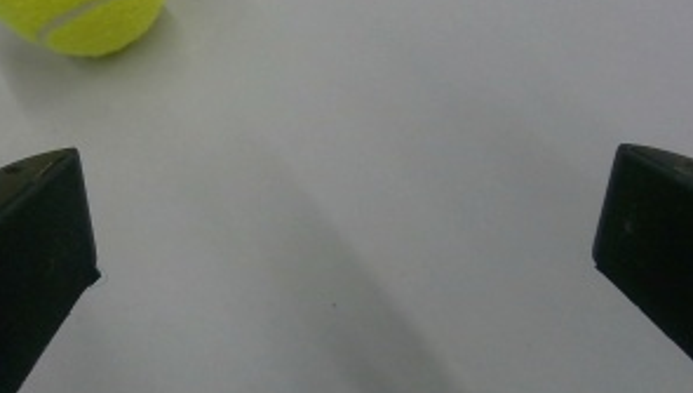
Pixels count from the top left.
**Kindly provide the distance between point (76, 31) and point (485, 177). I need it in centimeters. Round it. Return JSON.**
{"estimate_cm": 15}

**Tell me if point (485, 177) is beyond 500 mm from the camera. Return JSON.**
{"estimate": false}

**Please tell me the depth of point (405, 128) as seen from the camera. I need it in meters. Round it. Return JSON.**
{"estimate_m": 0.19}

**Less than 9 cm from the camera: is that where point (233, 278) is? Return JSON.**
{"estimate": false}

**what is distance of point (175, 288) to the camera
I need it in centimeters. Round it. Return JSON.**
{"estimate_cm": 16}

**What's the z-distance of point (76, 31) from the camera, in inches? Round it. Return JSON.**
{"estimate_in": 6}

